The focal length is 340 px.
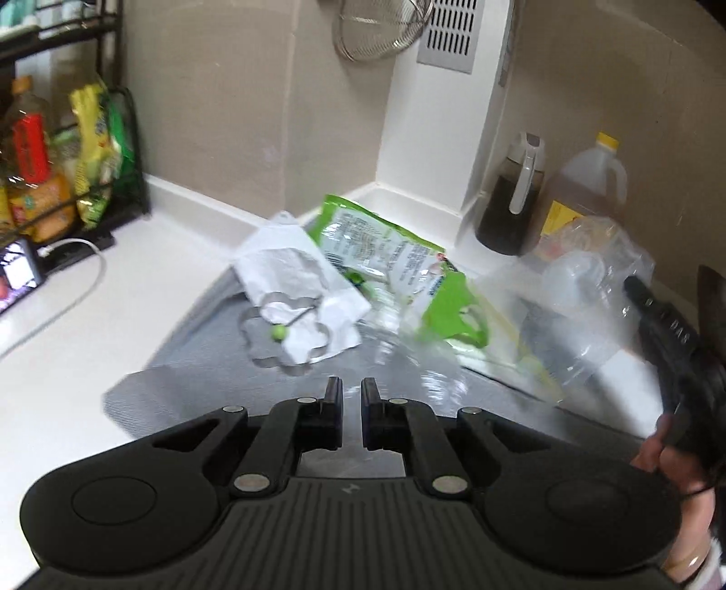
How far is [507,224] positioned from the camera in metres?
0.489

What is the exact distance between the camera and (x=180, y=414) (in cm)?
21.3

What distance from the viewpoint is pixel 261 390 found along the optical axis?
0.262 meters

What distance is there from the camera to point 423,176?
1.576 feet

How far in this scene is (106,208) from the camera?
16.03 inches

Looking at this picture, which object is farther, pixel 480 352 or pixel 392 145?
pixel 392 145

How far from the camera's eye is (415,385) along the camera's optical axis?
0.288 metres

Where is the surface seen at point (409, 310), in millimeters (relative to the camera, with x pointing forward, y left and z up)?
(325, -54, -6)

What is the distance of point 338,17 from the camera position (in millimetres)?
254

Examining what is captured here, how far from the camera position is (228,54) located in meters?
0.274

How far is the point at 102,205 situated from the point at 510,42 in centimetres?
65.5

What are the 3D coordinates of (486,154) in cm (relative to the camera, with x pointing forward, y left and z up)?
(48.7, -21.6, 24.5)

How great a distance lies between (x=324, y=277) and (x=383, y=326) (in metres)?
0.078

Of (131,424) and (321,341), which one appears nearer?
(131,424)

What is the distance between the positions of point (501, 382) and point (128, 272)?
1.495 ft

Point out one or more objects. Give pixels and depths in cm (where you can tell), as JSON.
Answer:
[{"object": "green snack bag", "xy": [386, 245], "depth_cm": 33.5}, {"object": "cable", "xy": [103, 265]}, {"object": "grey mat", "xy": [182, 381], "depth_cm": 24.3}, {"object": "crumpled white wrapper", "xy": [295, 268], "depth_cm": 31.1}, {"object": "dark sauce bottle", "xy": [513, 209], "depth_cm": 45.2}, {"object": "flower-shaped metal ring", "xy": [282, 336]}]

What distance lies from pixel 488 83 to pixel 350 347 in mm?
382

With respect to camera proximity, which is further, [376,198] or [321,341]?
[376,198]
